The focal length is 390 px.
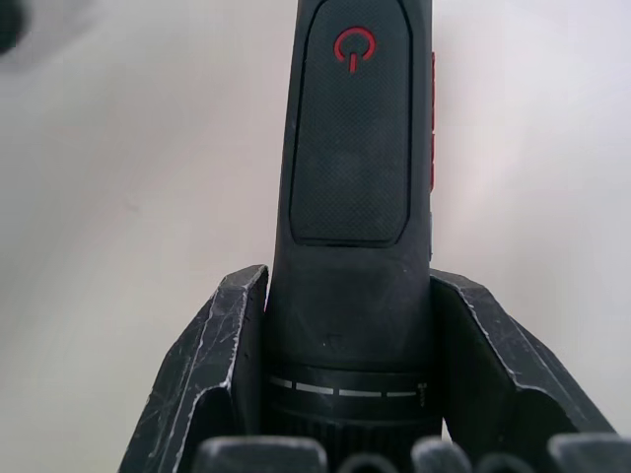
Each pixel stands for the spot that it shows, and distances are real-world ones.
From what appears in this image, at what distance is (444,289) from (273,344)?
0.04 m

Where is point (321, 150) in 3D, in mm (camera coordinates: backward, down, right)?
(-83, -19, 1)

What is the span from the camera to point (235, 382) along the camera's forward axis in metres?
0.06

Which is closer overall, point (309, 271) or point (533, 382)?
point (533, 382)

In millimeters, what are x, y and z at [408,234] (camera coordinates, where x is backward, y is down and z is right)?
(-79, -1, 19)

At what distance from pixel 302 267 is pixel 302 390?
0.078 ft

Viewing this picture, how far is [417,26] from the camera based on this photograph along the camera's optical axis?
3.42 inches

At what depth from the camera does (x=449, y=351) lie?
7.5 centimetres

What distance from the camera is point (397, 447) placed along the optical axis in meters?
0.07

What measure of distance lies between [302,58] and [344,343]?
64 mm

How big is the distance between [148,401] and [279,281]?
0.03 m

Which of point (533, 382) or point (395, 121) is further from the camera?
point (395, 121)

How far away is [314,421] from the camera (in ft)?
0.23

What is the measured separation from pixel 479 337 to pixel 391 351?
0.054 feet

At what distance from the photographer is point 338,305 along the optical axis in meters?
0.08

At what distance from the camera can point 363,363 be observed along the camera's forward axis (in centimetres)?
7.3

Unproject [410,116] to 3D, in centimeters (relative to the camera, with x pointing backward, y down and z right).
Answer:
(-8.3, -2.7, 2.0)

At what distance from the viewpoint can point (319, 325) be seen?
0.250ft

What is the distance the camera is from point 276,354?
7.8cm

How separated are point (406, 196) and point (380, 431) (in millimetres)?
46
